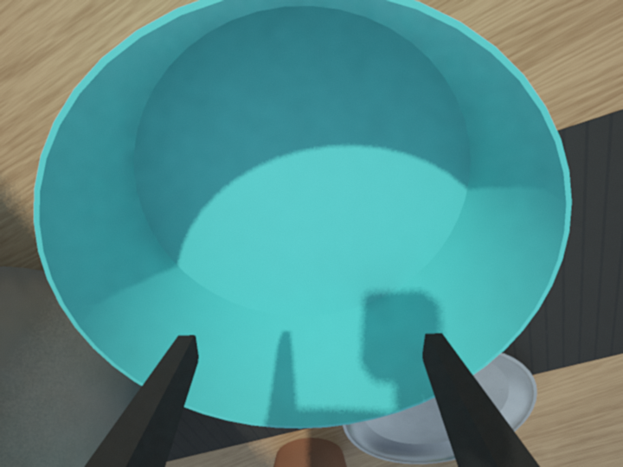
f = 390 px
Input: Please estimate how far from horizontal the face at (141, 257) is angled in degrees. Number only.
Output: 85
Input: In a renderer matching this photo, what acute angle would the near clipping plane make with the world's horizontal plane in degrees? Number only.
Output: 32
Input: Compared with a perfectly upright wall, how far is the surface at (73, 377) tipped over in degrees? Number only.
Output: 12
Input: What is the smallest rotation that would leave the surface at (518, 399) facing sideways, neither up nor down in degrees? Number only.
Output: 70
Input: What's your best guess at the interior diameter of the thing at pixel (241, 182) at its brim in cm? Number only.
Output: 19.6
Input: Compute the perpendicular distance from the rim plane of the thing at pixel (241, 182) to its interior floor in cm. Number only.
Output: 7.6
